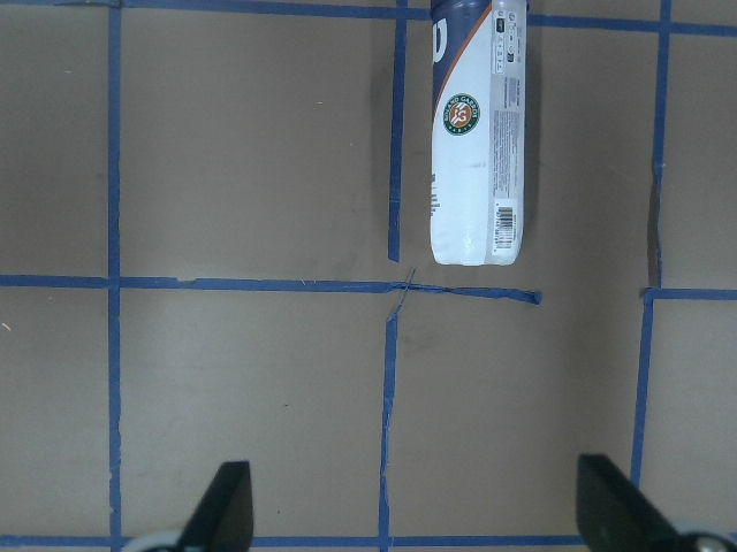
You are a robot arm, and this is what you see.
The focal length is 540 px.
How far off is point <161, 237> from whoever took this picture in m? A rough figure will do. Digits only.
0.47

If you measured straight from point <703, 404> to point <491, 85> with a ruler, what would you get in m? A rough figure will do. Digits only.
0.37

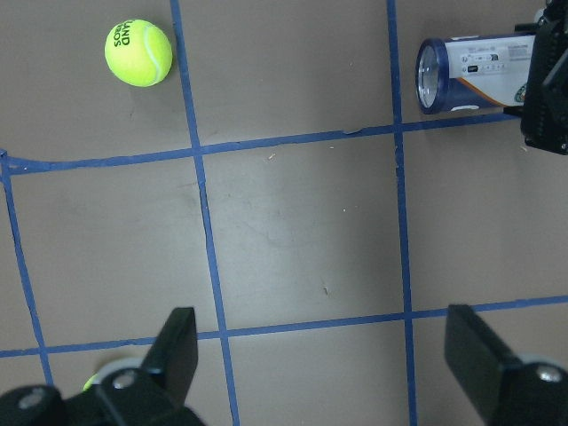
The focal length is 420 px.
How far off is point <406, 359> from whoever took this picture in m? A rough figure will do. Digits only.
0.55

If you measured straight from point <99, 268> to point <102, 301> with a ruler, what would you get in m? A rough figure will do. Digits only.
0.04

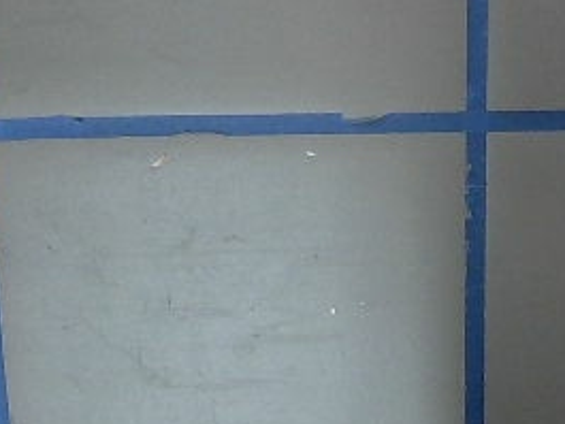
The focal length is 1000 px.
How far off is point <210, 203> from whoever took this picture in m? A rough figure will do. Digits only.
0.49

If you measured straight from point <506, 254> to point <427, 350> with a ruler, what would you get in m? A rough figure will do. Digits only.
0.06

